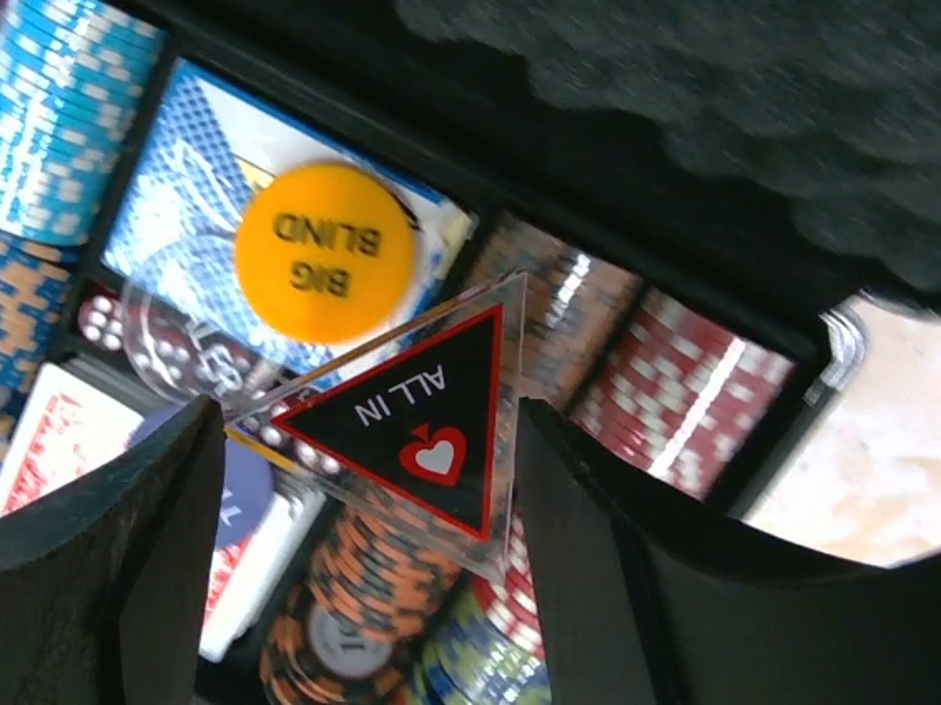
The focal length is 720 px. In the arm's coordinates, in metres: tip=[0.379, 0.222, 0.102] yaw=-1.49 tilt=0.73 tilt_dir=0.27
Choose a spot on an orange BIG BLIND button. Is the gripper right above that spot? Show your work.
Orange BIG BLIND button: pixel (325, 253)
Spot straight below the gripper: (380, 409)
Offset right in the image ≈ -0.024 m
Offset up in the image ≈ 0.029 m
Image right, in the arm's axes = (cos(yaw), sin(yaw)) = (cos(-1.49), sin(-1.49)) = (0.081, -0.997)
Image up, in the arm's axes = (-sin(yaw), cos(yaw)) = (0.997, 0.081)
Move = offset right * image right + offset up * image up = -0.024 * (0.081, -0.997) + 0.029 * (0.997, 0.081) = (0.027, 0.026) m
Goal = tip + move = (0.379, 0.222) + (0.027, 0.026) = (0.406, 0.248) m
Length of the move = sqrt(0.027^2 + 0.026^2) = 0.037 m
Lined up (within 0.02 m)? 0.037 >= 0.02, so no
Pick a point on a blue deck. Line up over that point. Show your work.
Blue deck: pixel (192, 190)
Spot straight below the gripper: (380, 409)
Offset right in the image ≈ -0.064 m
Offset up in the image ≈ 0.045 m
Image right, in the arm's axes = (cos(yaw), sin(yaw)) = (cos(-1.49), sin(-1.49)) = (0.081, -0.997)
Image up, in the arm's axes = (-sin(yaw), cos(yaw)) = (0.997, 0.081)
Move = offset right * image right + offset up * image up = -0.064 * (0.081, -0.997) + 0.045 * (0.997, 0.081) = (0.040, 0.067) m
Goal = tip + move = (0.379, 0.222) + (0.040, 0.067) = (0.419, 0.289) m
Length of the move = sqrt(0.040^2 + 0.067^2) = 0.078 m
Lined up to begin with (within 0.02 m)? 0.078 >= 0.02, so no
